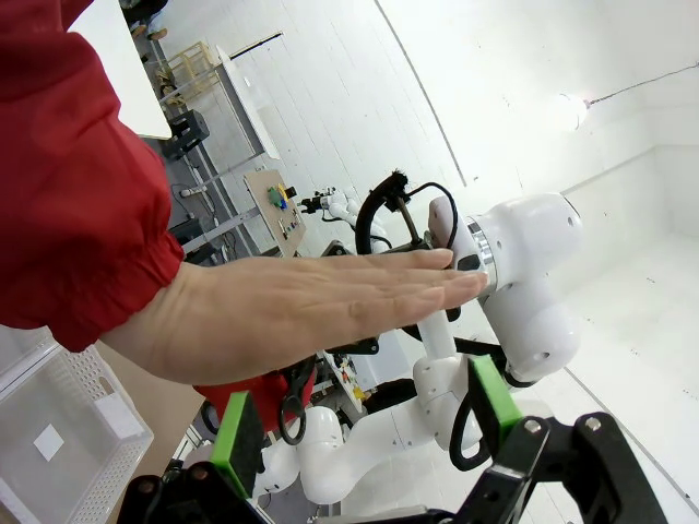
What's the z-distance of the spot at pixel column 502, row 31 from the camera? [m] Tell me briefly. It's about 3.43m away.
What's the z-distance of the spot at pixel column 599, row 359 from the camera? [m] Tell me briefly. It's about 3.15m away.
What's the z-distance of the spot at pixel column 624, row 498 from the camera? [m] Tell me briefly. It's about 0.06m away.
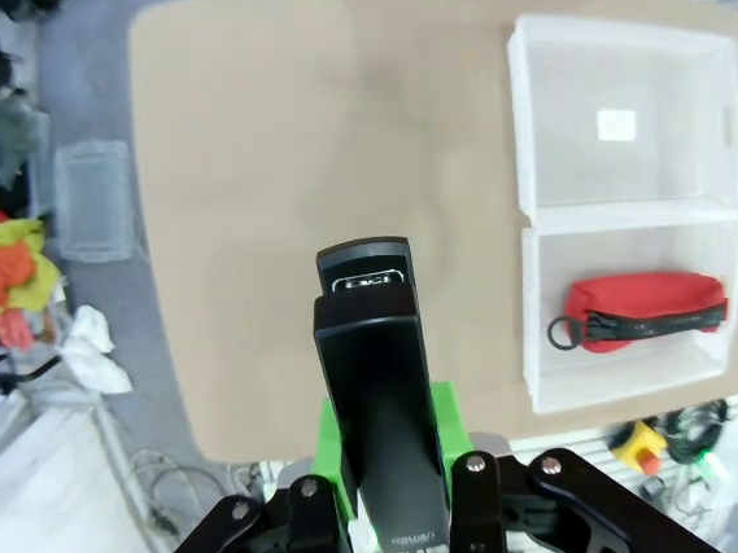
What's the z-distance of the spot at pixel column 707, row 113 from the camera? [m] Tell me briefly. It's about 0.47m away.
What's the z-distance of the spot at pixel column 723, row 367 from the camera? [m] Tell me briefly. It's about 0.48m away.
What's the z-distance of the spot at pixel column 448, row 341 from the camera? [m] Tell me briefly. It's about 0.55m away.
